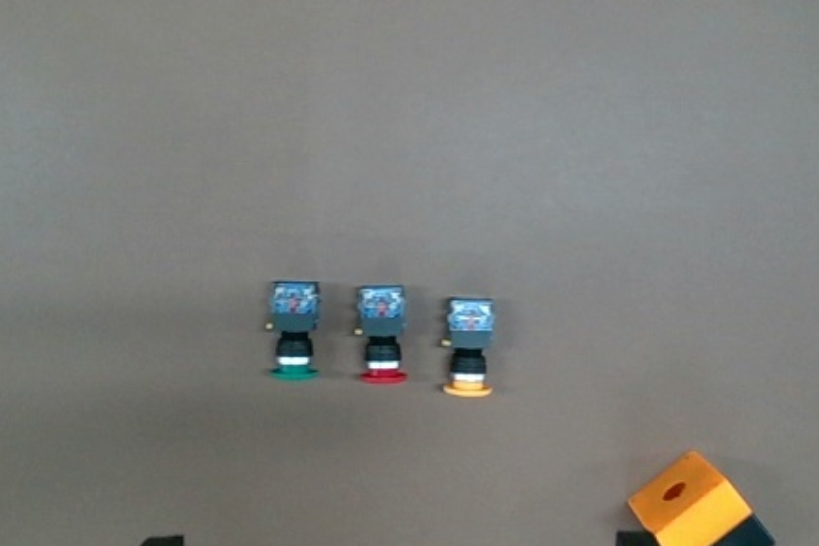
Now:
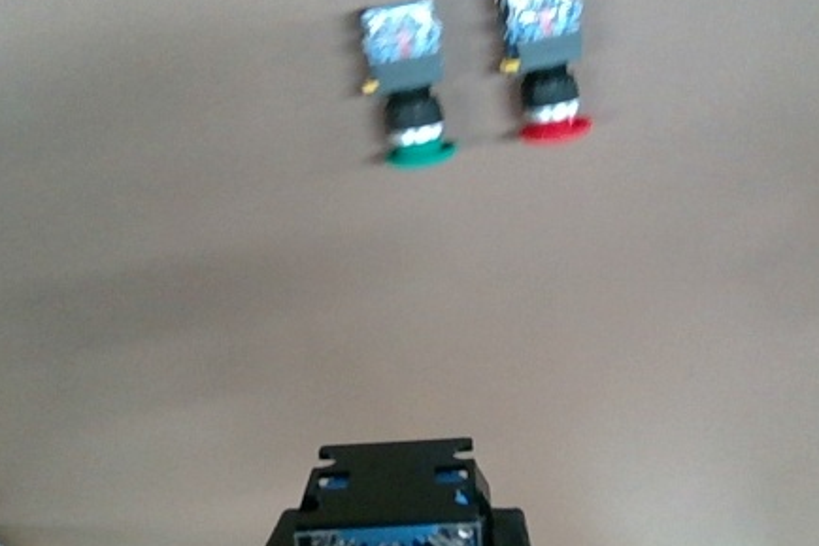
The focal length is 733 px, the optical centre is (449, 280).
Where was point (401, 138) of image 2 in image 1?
[281, 360]
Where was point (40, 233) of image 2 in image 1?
[52, 371]
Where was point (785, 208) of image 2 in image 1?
[555, 472]
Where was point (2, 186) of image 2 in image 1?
[42, 337]
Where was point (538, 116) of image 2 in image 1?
[371, 366]
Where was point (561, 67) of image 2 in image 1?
[391, 339]
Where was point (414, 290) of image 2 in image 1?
[277, 468]
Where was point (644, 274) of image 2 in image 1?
[445, 498]
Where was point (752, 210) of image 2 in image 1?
[528, 467]
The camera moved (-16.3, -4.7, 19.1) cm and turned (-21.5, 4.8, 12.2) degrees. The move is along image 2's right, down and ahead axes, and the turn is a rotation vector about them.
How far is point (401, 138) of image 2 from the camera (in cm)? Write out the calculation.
Match in image 1: (281, 360)
Lens distortion: small
Without the rotation = (281, 360) rotated by (21.5, -4.8, -12.2) degrees = (202, 124)
Shift in x = 202 - 401 = -199 px
Pixels from centre = 202 - 449 = -247 px
Depth = (focal length * move right - pixels from centre * move ahead) / shift = (733 * (-16.3) - (-247) * 19.1) / (-199) = (-11947.9 - (-4717.7)) / (-199) = -7230.2 / (-199) = 36.3 cm
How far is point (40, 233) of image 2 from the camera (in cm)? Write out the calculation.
Match in image 1: (52, 371)
Lens distortion: small
Without the rotation = (52, 371) rotated by (21.5, -4.8, -12.2) degrees = (-32, 186)
Shift in x = -32 - 40 = -72 px
Pixels from centre = -32 - 449 = -481 px
Depth = (focal length * move right - pixels from centre * move ahead) / shift = (733 * (-16.3) - (-481) * 19.1) / (-72) = (-11947.9 - (-9187.1)) / (-72) = -2760.8 / (-72) = 38.3 cm
